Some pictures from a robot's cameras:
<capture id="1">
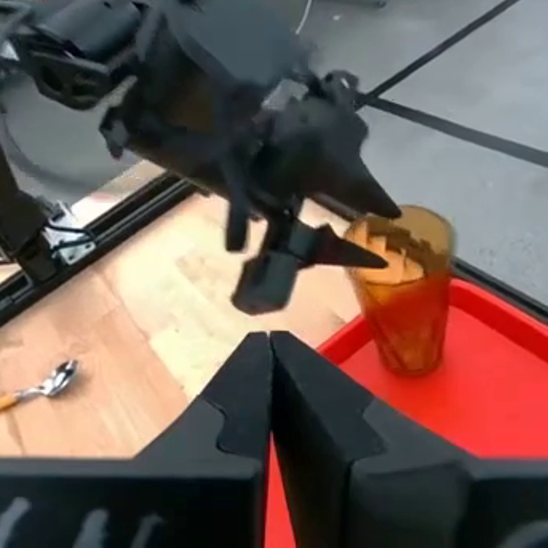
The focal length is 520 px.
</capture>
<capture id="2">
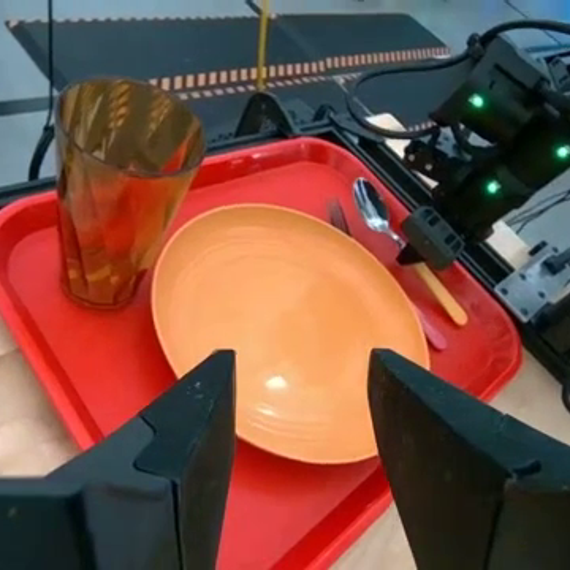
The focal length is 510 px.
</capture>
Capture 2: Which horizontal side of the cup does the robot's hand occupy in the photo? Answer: right
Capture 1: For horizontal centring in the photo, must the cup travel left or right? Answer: left
